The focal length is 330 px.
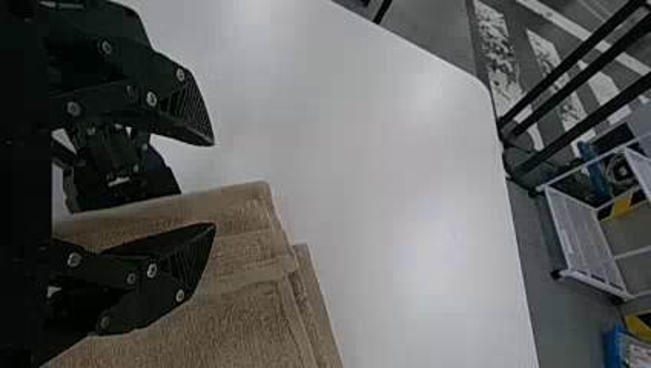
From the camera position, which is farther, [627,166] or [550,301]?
[627,166]

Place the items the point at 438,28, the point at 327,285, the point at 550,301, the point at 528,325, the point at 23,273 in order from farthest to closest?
the point at 438,28, the point at 550,301, the point at 528,325, the point at 327,285, the point at 23,273

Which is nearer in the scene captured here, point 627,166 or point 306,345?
point 306,345

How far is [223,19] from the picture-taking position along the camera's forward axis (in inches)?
17.19

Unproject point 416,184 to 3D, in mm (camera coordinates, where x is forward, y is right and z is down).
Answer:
(403, 104, 3)

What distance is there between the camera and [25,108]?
0.323 ft

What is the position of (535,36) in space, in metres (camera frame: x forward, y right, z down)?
(3.900, 2.415, -1.734)

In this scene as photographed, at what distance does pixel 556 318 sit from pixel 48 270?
1.888 metres

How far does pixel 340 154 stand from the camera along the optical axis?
0.384 metres

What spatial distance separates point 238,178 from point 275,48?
0.717ft

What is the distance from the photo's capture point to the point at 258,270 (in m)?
0.250

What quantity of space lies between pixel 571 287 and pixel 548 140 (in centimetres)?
123.8

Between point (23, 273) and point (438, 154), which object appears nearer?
point (23, 273)

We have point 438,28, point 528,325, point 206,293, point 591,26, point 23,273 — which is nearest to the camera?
point 23,273

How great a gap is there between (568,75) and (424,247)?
423.4cm

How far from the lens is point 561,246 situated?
5.544ft

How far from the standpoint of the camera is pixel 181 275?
15.3 centimetres

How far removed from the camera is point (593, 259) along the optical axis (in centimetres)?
171.3

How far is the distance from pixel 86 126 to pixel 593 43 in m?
2.049

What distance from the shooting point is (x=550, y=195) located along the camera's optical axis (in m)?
1.893

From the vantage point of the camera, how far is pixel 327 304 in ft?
0.923

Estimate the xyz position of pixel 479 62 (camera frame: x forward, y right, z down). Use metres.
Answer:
(2.861, 1.288, -1.042)

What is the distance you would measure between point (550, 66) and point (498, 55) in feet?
2.770
